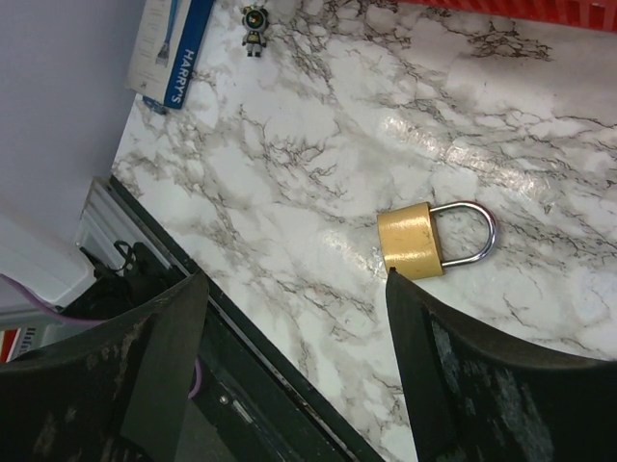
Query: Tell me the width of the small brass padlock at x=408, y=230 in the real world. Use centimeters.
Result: Around 5.3 centimeters.
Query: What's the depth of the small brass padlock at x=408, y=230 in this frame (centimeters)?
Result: Around 33.9 centimeters.
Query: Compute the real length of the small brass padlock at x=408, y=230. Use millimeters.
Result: Around 98 millimeters.
